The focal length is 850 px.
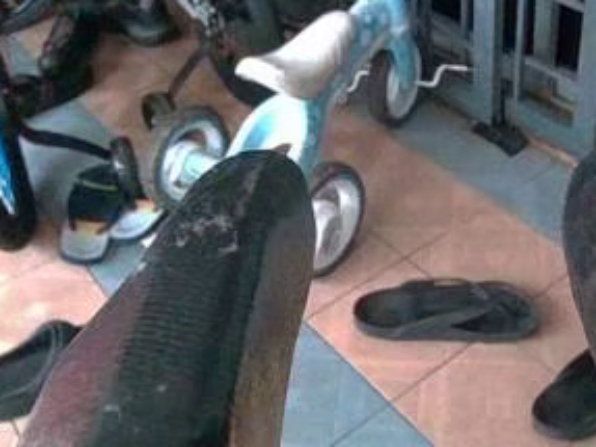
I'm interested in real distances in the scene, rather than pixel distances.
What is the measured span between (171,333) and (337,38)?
1239 millimetres

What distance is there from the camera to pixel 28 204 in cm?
138.7

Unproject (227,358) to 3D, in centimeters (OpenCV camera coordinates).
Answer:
(-0.5, 1.0, 6.6)

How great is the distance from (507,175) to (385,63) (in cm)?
27.8

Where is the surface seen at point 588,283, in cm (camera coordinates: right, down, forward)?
(3.2, 0.7, 9.2)

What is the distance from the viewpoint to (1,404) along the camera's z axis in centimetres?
113.9

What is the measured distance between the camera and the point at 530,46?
4.429 feet

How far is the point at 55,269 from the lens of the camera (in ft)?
4.454

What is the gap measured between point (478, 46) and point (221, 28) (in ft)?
1.496

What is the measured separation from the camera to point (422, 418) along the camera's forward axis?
106.2cm

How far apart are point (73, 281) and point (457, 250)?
0.573 metres

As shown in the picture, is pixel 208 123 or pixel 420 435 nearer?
pixel 420 435

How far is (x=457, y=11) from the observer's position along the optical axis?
1432 mm

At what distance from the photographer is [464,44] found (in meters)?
1.413

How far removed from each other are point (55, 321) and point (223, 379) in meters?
1.170

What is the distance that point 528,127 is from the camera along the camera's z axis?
139.1 cm

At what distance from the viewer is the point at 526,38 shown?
52.94 inches

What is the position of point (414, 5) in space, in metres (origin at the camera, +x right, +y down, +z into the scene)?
(0.209, -0.387, 1.474)

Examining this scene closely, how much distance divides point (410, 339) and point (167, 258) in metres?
1.098
